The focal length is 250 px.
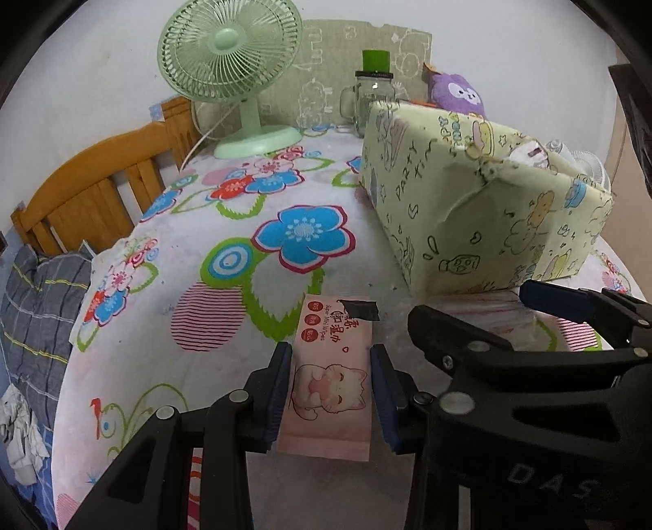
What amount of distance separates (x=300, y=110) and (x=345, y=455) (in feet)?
2.013

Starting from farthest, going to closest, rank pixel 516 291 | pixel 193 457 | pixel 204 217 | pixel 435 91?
pixel 435 91 → pixel 204 217 → pixel 516 291 → pixel 193 457

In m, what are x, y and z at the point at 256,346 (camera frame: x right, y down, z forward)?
(-0.042, 0.035, 0.137)

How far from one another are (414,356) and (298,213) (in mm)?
165

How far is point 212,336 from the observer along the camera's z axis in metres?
0.142

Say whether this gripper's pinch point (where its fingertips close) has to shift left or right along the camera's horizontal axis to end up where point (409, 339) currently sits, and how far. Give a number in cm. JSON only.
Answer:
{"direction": "right", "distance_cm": 4.7}

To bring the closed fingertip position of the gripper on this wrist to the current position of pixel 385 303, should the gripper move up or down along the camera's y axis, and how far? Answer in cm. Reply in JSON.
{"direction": "up", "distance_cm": 2.3}

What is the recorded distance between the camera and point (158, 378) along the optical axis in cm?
12.0

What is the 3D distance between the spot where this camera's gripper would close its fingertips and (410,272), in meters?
0.068

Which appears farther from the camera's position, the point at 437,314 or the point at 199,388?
the point at 199,388

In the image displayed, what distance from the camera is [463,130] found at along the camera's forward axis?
0.193m

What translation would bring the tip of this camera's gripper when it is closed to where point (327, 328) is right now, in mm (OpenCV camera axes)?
(-1, -12, 1)

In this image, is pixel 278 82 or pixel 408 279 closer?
pixel 408 279

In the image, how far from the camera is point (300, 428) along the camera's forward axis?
99 mm

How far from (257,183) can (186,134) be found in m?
0.336

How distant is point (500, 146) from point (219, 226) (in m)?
0.317

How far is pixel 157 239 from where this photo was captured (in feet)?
0.711

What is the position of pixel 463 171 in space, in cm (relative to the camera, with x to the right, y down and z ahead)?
(5.4, -4.6, 8.3)

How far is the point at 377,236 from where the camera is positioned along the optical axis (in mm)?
202

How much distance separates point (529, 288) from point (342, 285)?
5.09 inches

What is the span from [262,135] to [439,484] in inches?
19.50

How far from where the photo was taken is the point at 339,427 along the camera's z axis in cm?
9.8

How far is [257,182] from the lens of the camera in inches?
11.38

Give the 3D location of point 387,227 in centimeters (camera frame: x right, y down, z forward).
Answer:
(4.4, -4.3, 18.1)

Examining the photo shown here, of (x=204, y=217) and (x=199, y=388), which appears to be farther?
(x=204, y=217)

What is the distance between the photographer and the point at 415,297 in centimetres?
15.2

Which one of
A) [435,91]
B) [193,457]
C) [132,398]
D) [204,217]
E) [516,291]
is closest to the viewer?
[193,457]
